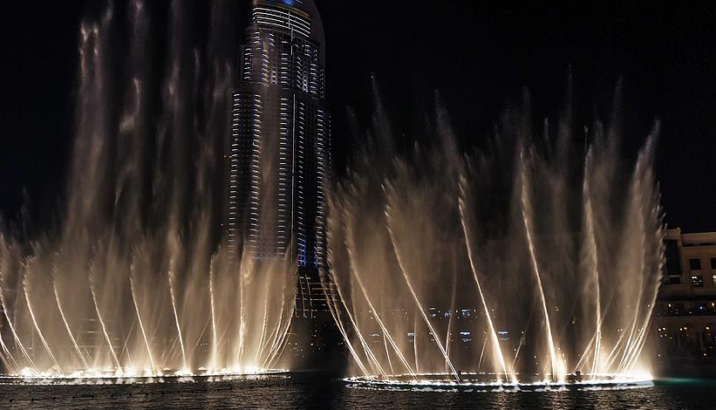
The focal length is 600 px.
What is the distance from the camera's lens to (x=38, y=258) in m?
50.4

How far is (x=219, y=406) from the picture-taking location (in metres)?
23.9

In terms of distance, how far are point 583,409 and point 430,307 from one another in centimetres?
5240

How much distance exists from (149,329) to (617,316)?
135 feet

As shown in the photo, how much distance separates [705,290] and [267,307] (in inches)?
2241

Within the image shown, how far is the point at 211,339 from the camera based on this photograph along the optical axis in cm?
5486

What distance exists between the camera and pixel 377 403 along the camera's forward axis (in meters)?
23.8

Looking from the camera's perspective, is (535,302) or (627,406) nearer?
(627,406)

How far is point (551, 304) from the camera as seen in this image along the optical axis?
2523 inches

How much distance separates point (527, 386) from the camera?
28918mm

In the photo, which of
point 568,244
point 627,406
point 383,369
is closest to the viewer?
point 627,406

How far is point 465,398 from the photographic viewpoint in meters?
25.0

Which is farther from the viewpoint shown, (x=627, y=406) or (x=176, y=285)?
(x=176, y=285)

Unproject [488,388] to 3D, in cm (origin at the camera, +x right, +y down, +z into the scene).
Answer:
(626, 878, 2894)

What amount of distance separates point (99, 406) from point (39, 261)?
100 ft

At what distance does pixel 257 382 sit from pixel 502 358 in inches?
890

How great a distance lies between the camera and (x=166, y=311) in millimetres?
53660

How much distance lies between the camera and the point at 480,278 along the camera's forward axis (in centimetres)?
6704

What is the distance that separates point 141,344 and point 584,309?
40664 millimetres

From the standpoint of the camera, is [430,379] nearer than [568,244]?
Yes

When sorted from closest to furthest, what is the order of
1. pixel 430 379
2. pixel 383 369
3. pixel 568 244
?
pixel 430 379 < pixel 383 369 < pixel 568 244

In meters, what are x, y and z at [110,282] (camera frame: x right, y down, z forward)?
(-21.14, 6.59, 51.68)

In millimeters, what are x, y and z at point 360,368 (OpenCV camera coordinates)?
(216, 13363, 49448)
